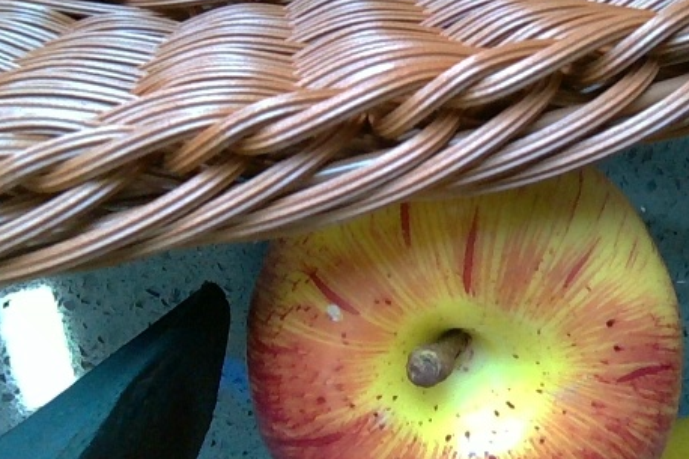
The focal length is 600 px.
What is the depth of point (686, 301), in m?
0.159
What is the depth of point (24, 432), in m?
0.065
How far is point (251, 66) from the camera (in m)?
0.086
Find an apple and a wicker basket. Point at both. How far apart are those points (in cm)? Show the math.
Apple: at (467, 360), depth ≈ 9.7 cm
Wicker basket: at (229, 24), depth ≈ 10.9 cm
Gap in the image plane ≈ 7.1 cm
Depth gap = 10.9 - 9.7 = 1.2 cm
Straight-line distance = √(gap in the image plane² + depth gap²) = √(7.1² + 1.2²) = 7.2 cm
